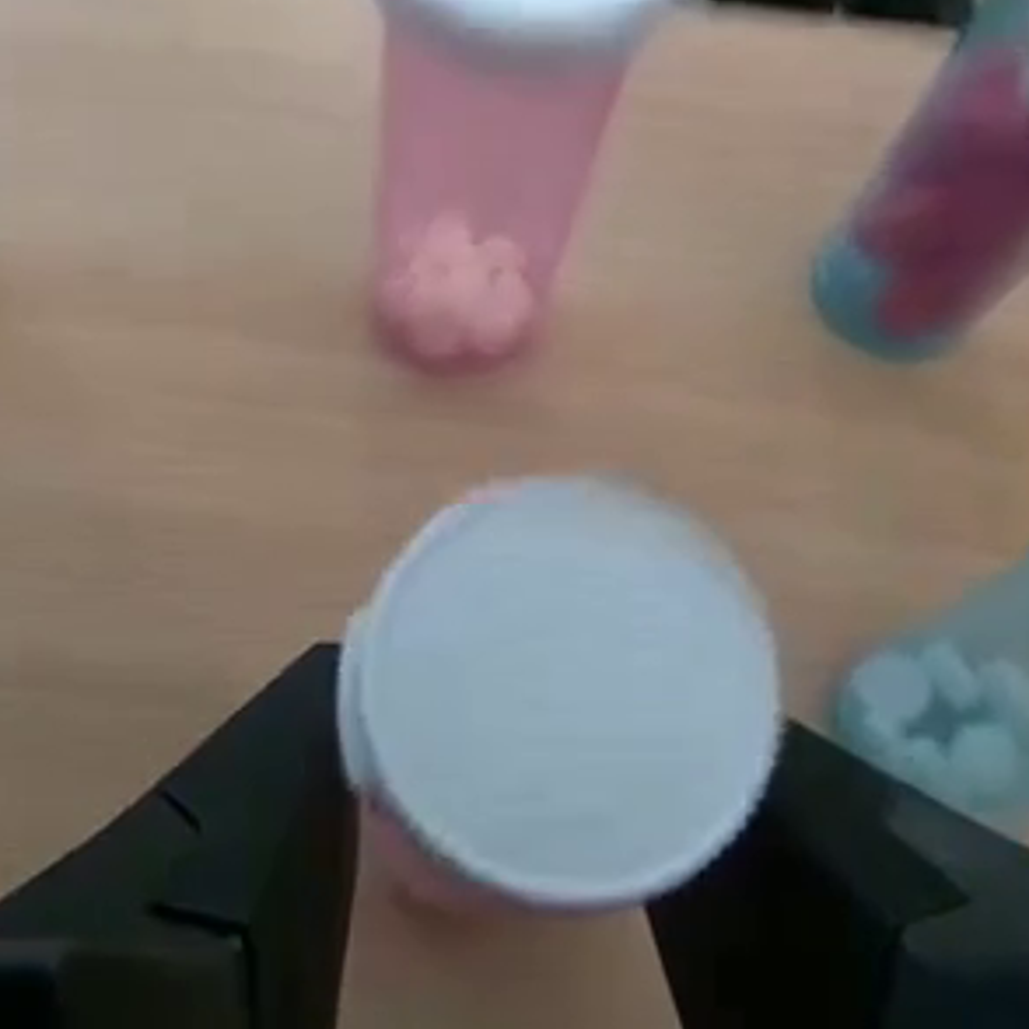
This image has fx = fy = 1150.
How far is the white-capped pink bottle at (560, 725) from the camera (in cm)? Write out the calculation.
Real span ≈ 2.6 cm
Opposite edges: (560, 477), (560, 911)
Span in the image = 911 − 477 = 434 px
Depth = focal length × real span ÷ span in the image = 1150 × 2.6 ÷ 434 = 6.9 cm
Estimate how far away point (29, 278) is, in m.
0.15
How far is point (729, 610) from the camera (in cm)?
7.0
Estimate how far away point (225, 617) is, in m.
0.13
